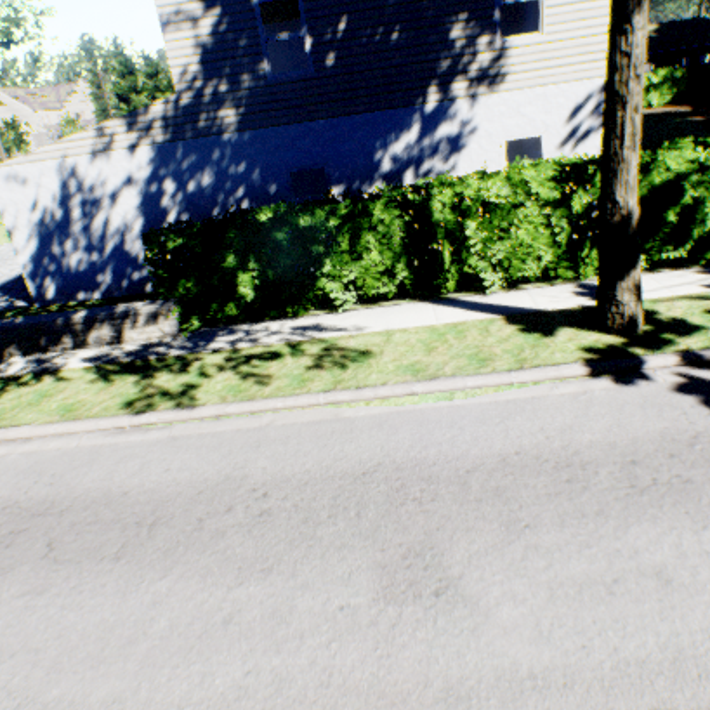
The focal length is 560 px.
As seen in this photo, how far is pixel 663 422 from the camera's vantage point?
6458 mm

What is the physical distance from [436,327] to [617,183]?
3542mm

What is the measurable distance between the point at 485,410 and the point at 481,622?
309 centimetres

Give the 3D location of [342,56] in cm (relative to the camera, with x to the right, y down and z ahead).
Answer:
(-26, -650, 1164)

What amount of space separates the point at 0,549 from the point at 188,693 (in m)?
3.16

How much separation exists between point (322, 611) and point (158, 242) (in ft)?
25.3

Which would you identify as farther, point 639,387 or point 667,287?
point 667,287

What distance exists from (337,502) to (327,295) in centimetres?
541

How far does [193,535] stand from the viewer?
19.5 ft

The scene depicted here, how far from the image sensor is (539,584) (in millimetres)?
4788

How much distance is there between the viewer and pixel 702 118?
94.5 ft

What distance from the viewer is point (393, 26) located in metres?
11.4

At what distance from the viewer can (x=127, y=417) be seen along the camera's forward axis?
8.21 meters

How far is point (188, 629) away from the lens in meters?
4.92

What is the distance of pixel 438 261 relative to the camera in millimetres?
10519

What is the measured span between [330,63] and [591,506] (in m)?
10.4

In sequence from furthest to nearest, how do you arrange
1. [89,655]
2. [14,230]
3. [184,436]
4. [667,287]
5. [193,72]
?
[14,230] → [193,72] → [667,287] → [184,436] → [89,655]

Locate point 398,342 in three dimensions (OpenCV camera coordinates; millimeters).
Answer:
(717, -223, 9142)

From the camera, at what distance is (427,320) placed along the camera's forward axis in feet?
32.2

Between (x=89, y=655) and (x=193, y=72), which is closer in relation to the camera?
(x=89, y=655)

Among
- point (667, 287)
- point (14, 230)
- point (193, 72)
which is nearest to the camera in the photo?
point (667, 287)

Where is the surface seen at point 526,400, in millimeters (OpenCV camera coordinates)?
(2249, 570, 7301)

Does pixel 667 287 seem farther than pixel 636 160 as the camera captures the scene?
Yes
